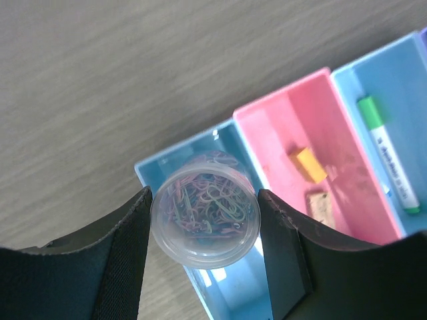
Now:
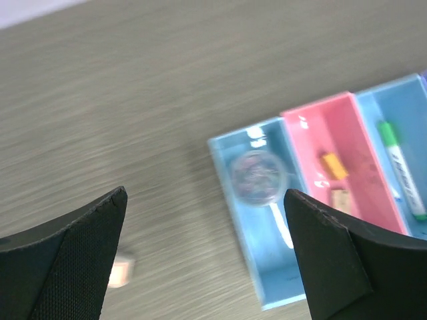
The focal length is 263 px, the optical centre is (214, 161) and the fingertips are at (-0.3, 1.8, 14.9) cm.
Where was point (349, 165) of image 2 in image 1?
[328, 161]
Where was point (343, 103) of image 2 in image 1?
[317, 83]
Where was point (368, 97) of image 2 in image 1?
[347, 71]
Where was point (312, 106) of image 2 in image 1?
[277, 93]
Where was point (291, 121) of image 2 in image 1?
[251, 116]
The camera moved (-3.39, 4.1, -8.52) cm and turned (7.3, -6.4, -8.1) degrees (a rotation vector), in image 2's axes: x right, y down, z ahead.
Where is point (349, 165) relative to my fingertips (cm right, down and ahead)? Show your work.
In image 1: (328, 161)
Lens distortion: small
With the camera's turn undone = (328, 161) rotated by (-7.3, 6.4, 8.1) degrees = (363, 215)
Parallax in y = 215 - 165 = 50 px
Pixels from centre = 215 - 161 = 54 px
Depth = (focal length · move down - pixels from centre · move ahead) / parallax = (263 · 4.1 - 54 · (-8.52)) / 50 = (1078.3 - (-460.08)) / 50 = 1538.38 / 50 = 30.8 cm
Right of the camera ≈ 16.1 cm
Down from the camera ≈ 0.4 cm
Offset = (right, down, depth) - fingertips = (16.1, 0.4, 30.8) - (-0.3, 1.8, 14.9) = (16.4, -1.4, 15.9) cm
Would closing now pinch that exact spot? no
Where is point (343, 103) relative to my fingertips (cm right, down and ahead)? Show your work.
In image 1: (317, 83)
Lens distortion: small
With the camera's turn undone = (317, 83) rotated by (-7.3, 6.4, 8.1) degrees = (357, 133)
Parallax in y = 133 - 103 = 30 px
Pixels from centre = 133 - 161 = -28 px
Depth = (focal length · move down - pixels from centre · move ahead) / parallax = (263 · 4.1 - (-28) · (-8.52)) / 30 = (1078.3 - 238.56) / 30 = 839.74 / 30 = 28.0 cm
Right of the camera ≈ 13.9 cm
Down from the camera ≈ -6.3 cm
Offset = (right, down, depth) - fingertips = (13.9, -6.3, 28.0) - (-0.3, 1.8, 14.9) = (14.2, -8.1, 13.1) cm
Would closing now pinch that exact spot? no
